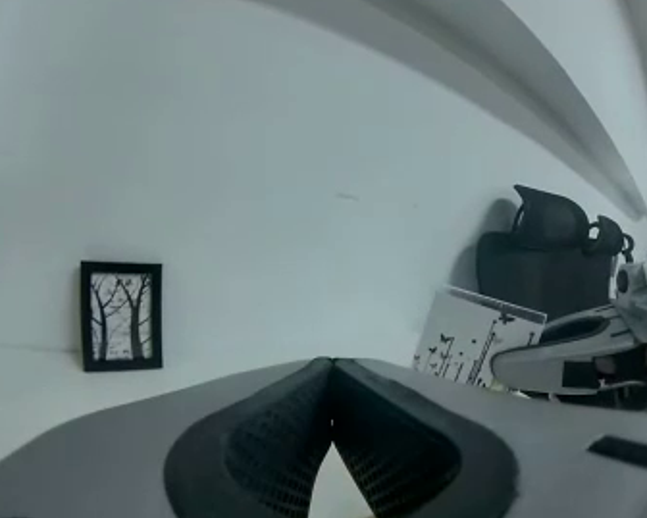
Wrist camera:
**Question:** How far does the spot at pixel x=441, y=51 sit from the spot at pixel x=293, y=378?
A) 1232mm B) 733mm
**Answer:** B)

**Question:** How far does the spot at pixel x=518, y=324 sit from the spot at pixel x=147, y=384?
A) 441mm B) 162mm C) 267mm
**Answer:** A)

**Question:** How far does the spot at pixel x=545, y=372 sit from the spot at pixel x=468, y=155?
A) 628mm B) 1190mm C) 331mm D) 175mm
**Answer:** A)

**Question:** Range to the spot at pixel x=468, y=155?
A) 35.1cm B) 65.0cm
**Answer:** B)

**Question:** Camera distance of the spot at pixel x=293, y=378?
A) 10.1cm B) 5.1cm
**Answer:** A)

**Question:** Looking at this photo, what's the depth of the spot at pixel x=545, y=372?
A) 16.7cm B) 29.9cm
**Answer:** A)

